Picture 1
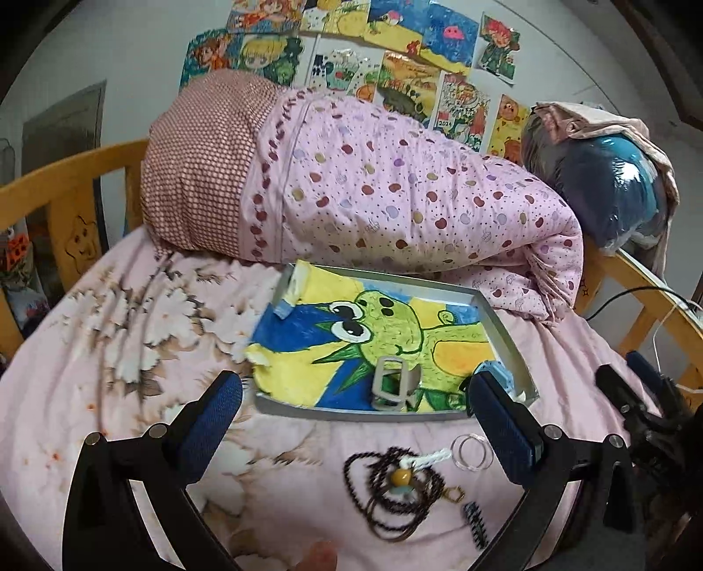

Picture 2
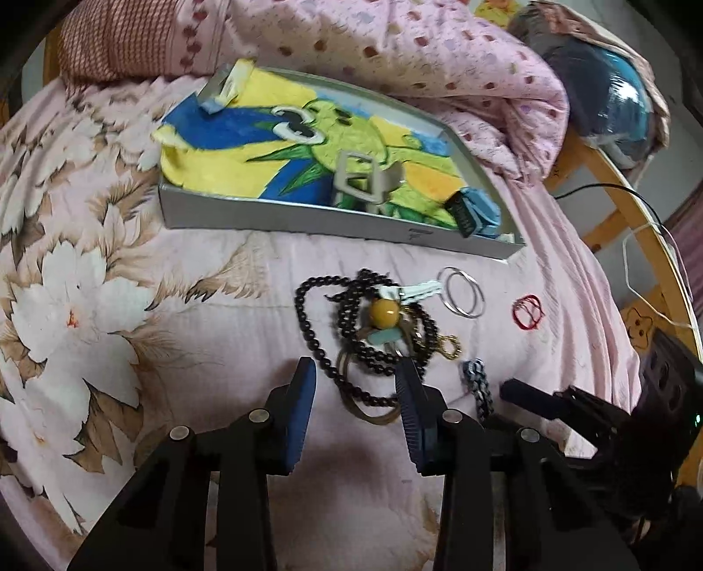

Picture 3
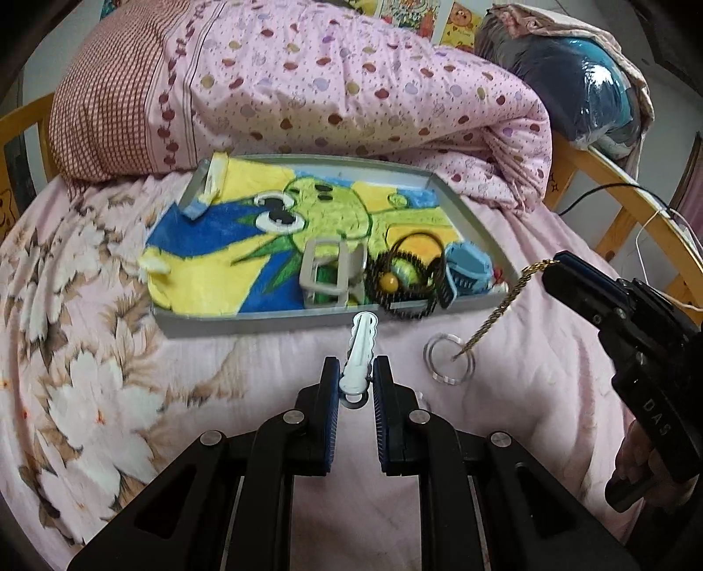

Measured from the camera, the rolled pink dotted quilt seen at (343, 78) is 26.2 cm away.
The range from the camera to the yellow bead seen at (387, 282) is 22.8 cm.
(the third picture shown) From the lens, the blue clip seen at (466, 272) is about 22.5 cm away.
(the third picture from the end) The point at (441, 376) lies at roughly 32.9 cm from the camera.
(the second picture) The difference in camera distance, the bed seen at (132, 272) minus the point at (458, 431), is 4.8 cm.
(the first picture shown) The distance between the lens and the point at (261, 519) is 15.1 cm.
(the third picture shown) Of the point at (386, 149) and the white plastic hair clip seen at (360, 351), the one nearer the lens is the white plastic hair clip seen at (360, 351).
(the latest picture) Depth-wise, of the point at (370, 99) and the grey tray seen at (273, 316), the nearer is the grey tray seen at (273, 316).
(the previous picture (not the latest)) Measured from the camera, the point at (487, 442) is 6.3 cm away.
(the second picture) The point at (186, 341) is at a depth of 11.3 cm.
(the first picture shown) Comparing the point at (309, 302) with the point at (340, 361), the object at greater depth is the point at (309, 302).
